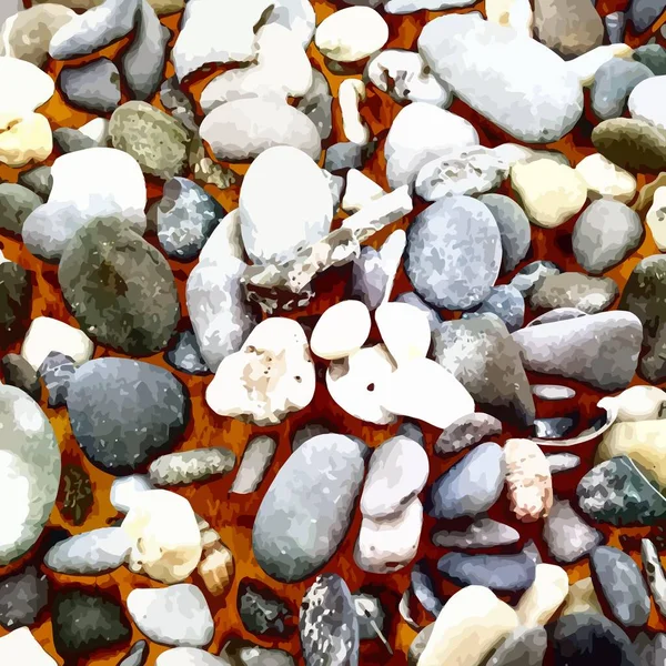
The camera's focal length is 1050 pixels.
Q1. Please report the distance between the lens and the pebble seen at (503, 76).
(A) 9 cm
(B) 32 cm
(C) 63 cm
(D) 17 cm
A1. (B) 32 cm

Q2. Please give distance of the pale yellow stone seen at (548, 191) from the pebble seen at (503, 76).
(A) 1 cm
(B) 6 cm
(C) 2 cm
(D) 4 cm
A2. (D) 4 cm

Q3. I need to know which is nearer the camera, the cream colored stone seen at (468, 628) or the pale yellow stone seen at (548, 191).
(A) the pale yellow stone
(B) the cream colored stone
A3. (B) the cream colored stone

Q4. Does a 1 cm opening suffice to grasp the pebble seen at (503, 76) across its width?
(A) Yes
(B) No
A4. (B) No

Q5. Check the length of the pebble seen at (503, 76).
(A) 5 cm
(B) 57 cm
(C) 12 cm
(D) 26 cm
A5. (A) 5 cm

